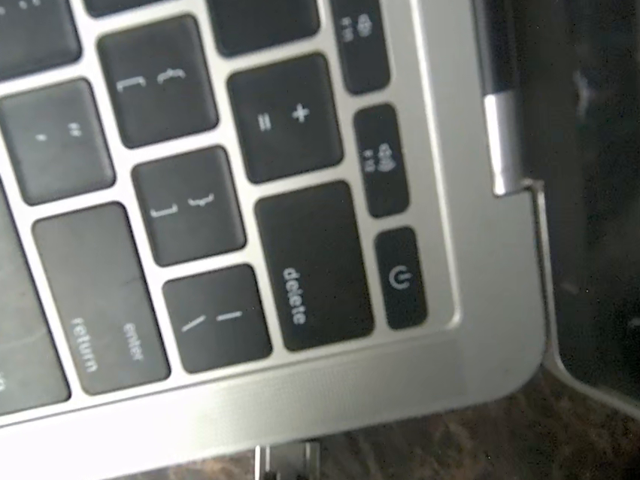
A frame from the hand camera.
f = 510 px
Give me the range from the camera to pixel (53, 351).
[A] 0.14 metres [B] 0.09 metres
[B] 0.09 metres

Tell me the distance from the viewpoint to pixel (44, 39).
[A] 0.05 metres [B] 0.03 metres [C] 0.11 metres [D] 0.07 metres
[D] 0.07 metres

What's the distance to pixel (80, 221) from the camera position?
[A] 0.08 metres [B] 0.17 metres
[A] 0.08 metres

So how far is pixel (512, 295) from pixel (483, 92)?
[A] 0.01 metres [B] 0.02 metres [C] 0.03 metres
[C] 0.03 metres

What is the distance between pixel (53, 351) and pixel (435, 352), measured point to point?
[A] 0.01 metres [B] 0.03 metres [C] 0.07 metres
[C] 0.07 metres

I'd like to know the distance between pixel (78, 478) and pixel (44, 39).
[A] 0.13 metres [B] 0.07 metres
[B] 0.07 metres

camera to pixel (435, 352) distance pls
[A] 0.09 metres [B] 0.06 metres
[A] 0.09 metres

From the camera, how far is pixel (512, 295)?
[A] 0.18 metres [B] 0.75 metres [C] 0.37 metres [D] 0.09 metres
[D] 0.09 metres

